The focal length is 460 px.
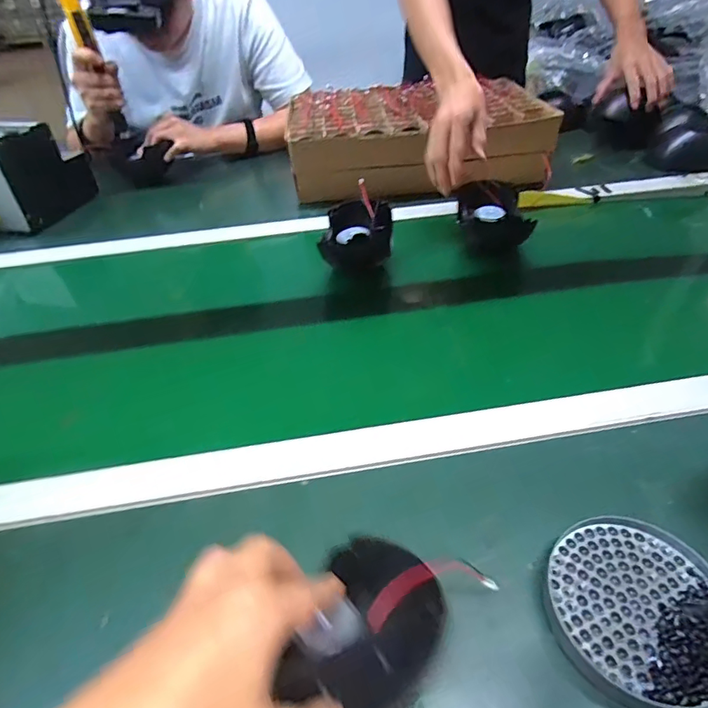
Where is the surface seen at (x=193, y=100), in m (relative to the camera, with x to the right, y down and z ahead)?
(-0.339, -0.536, 0.970)

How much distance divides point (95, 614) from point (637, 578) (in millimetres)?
382

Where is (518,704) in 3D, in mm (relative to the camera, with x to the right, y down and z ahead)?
(108, 230, 301)

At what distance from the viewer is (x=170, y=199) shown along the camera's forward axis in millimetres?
950

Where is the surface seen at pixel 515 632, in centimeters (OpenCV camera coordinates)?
(11.4, 19.8, 32.7)

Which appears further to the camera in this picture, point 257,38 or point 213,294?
point 213,294

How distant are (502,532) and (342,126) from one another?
65.6cm

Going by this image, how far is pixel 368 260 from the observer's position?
608 millimetres

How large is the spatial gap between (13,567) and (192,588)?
0.21 meters

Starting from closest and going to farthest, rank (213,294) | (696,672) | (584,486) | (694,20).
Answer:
(696,672) → (584,486) → (213,294) → (694,20)

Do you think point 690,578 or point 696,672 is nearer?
point 696,672

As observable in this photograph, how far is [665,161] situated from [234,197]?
86.9 cm

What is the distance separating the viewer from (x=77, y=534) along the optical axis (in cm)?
35.5

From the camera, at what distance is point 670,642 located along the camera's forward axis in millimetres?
290

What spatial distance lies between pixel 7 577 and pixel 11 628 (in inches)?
1.41

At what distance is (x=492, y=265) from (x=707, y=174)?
0.49 meters

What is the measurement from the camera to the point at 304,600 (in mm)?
230

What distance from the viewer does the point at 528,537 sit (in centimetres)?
36.9

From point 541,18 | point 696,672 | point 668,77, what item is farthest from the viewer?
point 541,18

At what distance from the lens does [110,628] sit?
32.3cm

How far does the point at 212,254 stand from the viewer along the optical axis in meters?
1.10

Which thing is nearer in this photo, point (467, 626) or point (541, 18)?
point (467, 626)

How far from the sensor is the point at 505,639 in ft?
1.07
